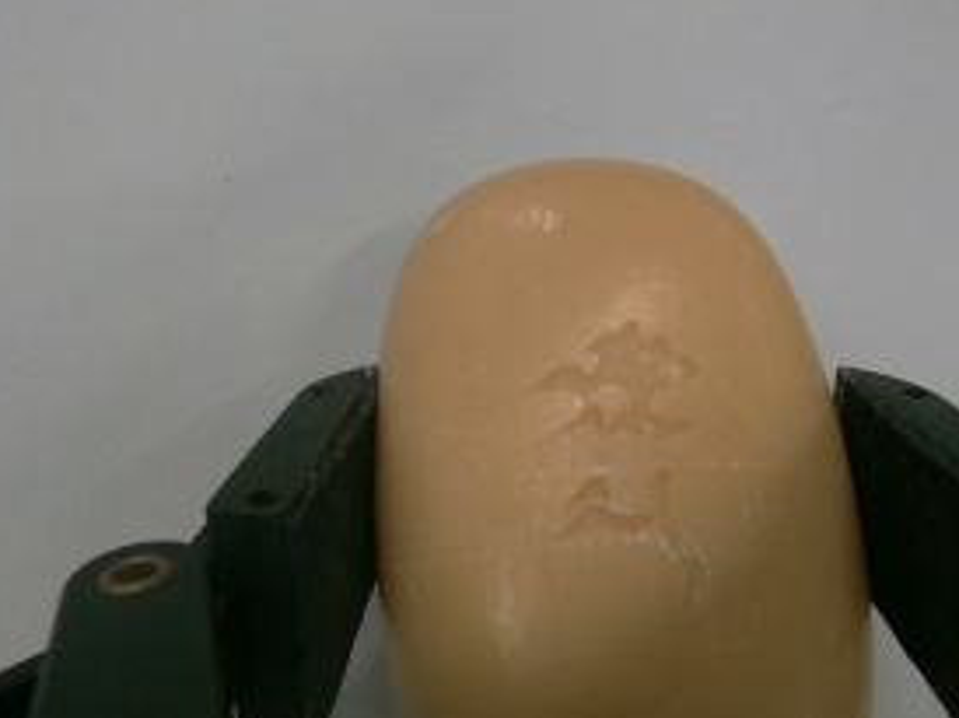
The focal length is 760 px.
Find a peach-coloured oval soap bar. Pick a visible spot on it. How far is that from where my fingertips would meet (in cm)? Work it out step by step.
Where the fingertips would meet: pixel (593, 429), depth ≈ 11.4 cm
Peach-coloured oval soap bar: pixel (624, 586), depth ≈ 7.4 cm
Forward = object depth − fingertip depth = 7.4 − 11.4 = -4.0 cm
Right of the fingertips ≈ 0.0 cm
Down from the fingertips ≈ 1.3 cm
Distance = √(forward² + right² + down²) = √((-4.0)² + 0.0² + 1.3²) = 4.2 cm
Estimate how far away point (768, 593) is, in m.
0.076
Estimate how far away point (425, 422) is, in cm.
8.4
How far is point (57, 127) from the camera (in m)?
0.138
